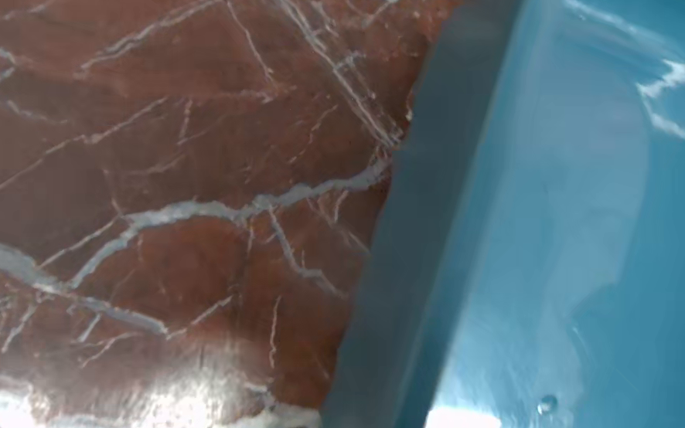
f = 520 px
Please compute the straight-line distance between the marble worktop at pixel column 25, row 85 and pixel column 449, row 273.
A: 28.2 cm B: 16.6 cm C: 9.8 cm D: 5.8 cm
C

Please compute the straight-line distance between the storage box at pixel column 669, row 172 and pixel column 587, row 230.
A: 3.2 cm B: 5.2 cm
A

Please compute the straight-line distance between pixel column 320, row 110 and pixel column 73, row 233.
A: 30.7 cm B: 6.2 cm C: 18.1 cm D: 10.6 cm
B

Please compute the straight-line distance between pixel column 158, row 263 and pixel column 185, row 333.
1.8 cm

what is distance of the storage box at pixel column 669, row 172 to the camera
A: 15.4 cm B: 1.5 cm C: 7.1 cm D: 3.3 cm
A

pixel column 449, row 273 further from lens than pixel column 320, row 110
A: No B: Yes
A

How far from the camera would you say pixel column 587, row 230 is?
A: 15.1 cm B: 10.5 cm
A

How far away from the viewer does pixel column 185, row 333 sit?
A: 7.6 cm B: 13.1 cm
B

